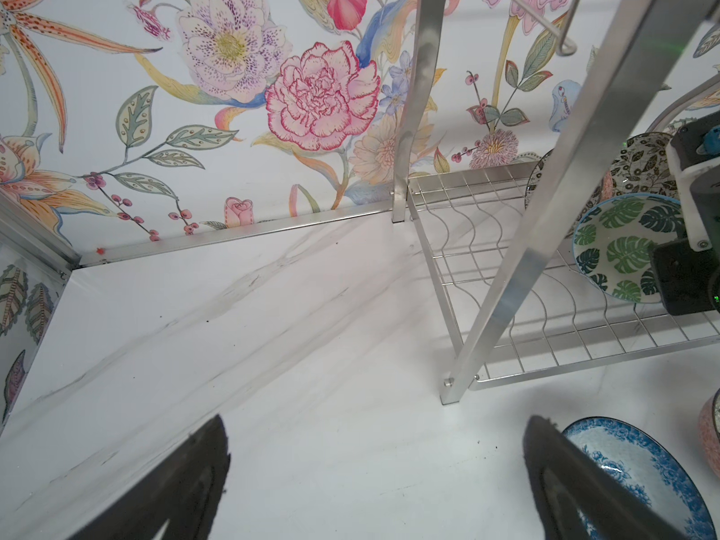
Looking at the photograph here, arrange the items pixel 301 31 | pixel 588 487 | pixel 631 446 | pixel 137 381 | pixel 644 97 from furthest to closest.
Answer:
pixel 137 381, pixel 301 31, pixel 631 446, pixel 644 97, pixel 588 487

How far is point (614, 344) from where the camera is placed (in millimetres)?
356

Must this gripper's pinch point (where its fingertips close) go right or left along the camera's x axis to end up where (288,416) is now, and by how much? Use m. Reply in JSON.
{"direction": "left", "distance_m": 0.082}

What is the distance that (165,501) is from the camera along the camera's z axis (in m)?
0.072

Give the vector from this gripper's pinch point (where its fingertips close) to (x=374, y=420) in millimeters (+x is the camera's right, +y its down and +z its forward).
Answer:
(12, 104, 239)

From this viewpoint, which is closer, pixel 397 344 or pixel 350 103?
pixel 397 344

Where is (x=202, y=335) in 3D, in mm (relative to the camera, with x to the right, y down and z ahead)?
(-201, 79, 405)

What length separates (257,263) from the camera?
1.522ft

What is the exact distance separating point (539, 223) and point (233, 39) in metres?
0.385

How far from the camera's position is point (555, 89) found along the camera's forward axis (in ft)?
1.518

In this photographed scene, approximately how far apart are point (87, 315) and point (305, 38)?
443 mm

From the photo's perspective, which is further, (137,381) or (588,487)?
(137,381)

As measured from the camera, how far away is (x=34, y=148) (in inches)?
15.45

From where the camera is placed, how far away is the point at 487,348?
22.6 centimetres

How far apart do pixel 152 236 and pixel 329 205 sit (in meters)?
0.295

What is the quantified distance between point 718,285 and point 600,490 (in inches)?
10.36

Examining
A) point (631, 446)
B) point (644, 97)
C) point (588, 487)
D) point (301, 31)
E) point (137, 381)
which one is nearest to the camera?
point (588, 487)

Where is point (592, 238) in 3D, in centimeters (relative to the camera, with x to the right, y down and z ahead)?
(28.8, -3.7, 35.8)

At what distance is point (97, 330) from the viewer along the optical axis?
1.375 feet

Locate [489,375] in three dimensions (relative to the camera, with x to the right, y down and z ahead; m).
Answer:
(0.148, 0.112, 0.340)

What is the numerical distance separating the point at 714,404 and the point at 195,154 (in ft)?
2.097

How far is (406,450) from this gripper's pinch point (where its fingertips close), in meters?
0.259

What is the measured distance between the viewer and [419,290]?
1.372 feet

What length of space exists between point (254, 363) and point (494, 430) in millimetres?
282

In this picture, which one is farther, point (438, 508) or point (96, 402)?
point (96, 402)

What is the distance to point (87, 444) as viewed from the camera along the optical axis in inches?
13.55

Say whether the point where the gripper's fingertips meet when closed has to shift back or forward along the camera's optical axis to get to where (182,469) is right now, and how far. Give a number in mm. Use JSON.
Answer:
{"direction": "back", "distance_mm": 18}
